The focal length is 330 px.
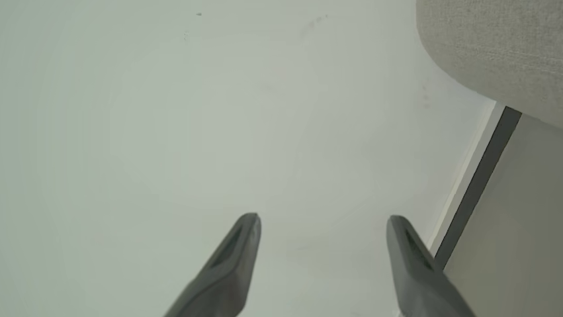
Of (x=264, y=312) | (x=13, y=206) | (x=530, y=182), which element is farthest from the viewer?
(x=264, y=312)

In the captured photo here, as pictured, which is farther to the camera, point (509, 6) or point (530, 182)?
point (530, 182)

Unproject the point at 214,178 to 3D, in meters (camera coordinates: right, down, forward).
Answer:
(-0.127, 0.039, 0.630)

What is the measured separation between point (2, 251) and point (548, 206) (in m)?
1.04

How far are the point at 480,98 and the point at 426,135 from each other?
0.12 m

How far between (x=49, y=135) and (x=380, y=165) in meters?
0.58

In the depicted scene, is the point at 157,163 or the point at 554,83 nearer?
the point at 554,83

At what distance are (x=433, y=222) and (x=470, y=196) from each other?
3.86 inches

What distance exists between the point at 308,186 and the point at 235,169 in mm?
145

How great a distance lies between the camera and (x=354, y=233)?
68.9 centimetres

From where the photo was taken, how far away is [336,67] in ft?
1.83

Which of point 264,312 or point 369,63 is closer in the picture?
point 369,63

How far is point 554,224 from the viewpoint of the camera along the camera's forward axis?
0.46m

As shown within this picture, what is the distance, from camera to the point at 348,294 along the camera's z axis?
2.487 ft

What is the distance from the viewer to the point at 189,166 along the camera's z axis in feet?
2.03

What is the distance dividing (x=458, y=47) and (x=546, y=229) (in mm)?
407

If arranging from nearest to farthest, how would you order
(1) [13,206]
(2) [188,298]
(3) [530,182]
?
1. (2) [188,298]
2. (3) [530,182]
3. (1) [13,206]

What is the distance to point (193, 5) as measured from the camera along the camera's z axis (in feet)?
1.72

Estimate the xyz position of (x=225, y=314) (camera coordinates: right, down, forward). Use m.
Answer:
(-0.015, 0.040, 0.080)

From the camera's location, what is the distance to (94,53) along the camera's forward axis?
54.5 centimetres

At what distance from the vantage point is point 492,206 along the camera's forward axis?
61.1 cm

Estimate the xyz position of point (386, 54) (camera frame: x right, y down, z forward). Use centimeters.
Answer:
(17.7, -17.6, 54.9)

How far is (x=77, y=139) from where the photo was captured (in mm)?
594
